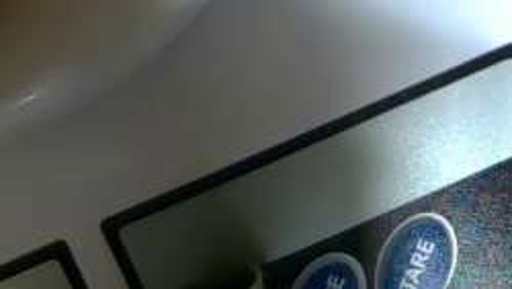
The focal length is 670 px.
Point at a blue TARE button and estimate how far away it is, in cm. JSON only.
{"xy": [418, 257], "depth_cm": 9.7}
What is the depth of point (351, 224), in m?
0.096
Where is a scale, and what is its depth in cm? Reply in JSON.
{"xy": [355, 140], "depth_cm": 9.6}
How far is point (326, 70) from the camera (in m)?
0.096
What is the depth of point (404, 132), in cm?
9.6
